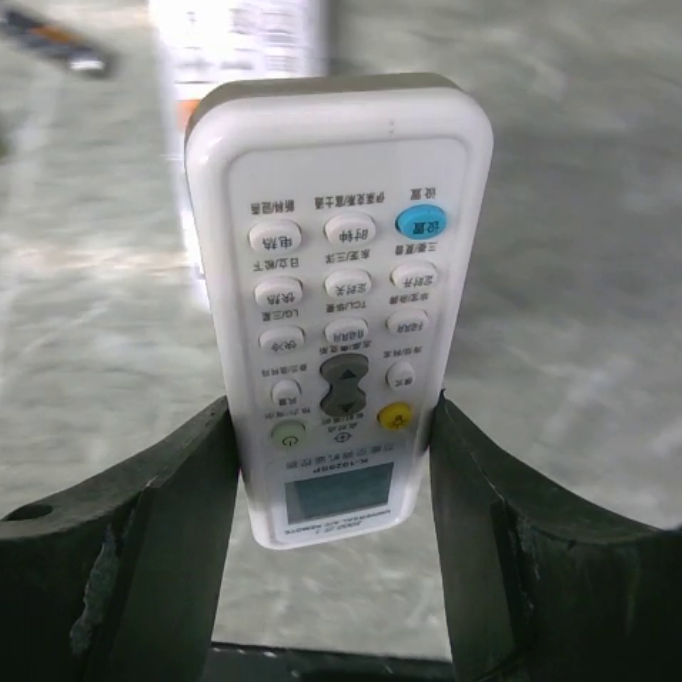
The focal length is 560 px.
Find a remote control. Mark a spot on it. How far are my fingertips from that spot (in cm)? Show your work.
Where the fingertips would meet: at (332, 409), depth: about 14.9 cm
Remote control: at (337, 186), depth: about 8.9 cm
Ahead = object depth - fingertip depth = 8.9 - 14.9 = -6.0 cm
Right of the fingertips: about 0.3 cm
Down from the fingertips: about -4.3 cm
Total distance = sqrt(ahead^2 + right^2 + down^2) = sqrt((-6.0)^2 + 0.3^2 + (-4.3)^2) = 7.4 cm
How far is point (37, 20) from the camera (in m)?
0.18
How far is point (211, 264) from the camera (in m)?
0.10
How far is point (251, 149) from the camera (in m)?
0.08
